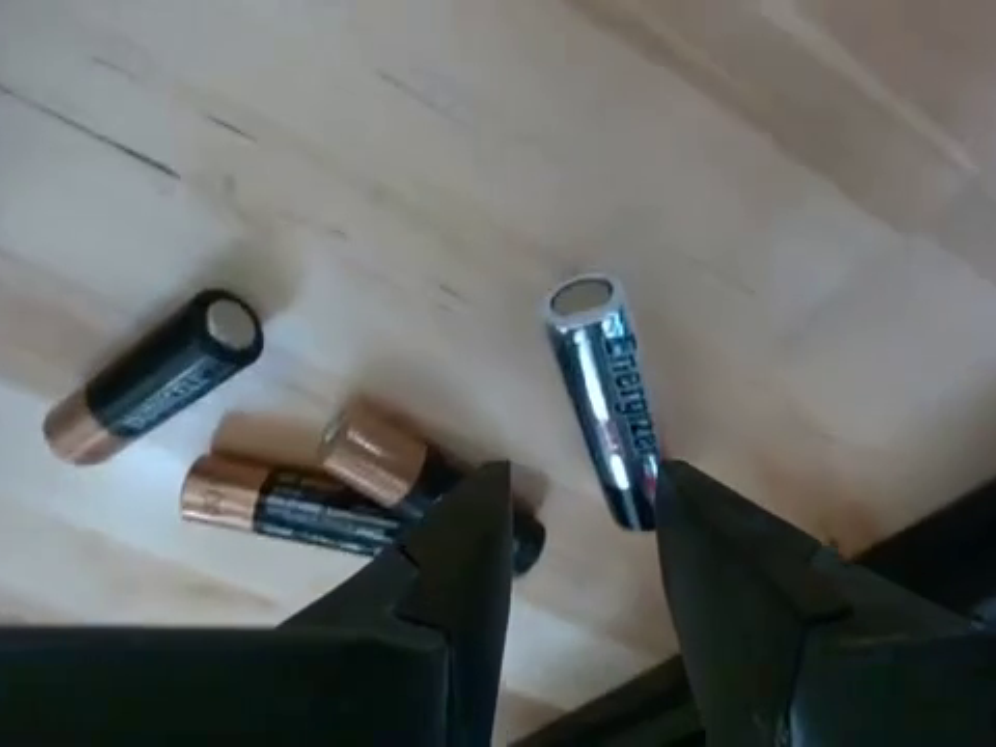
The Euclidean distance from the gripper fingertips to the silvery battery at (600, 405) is 0.6 inches.
